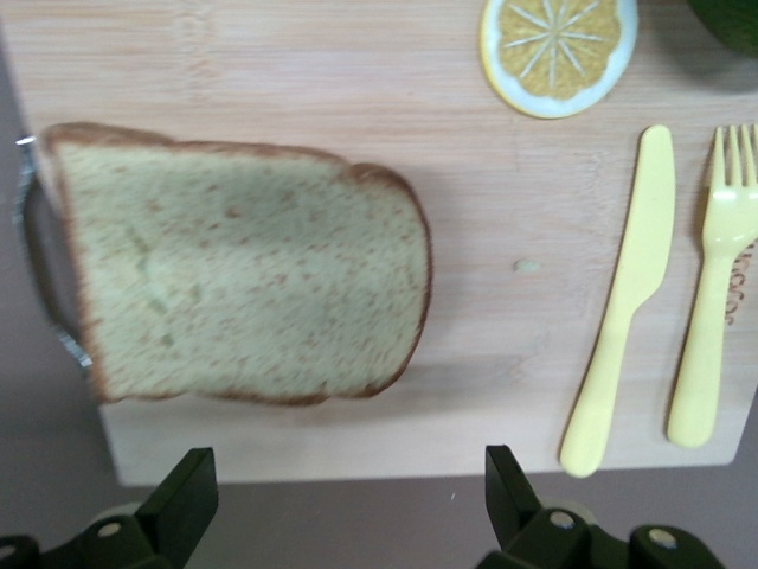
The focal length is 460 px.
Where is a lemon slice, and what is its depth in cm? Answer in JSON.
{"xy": [553, 53], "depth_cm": 17.2}
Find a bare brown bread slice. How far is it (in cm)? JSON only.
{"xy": [249, 272], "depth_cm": 20.0}
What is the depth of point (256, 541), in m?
0.26
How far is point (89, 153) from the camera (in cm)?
18.1
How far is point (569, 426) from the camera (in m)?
0.24
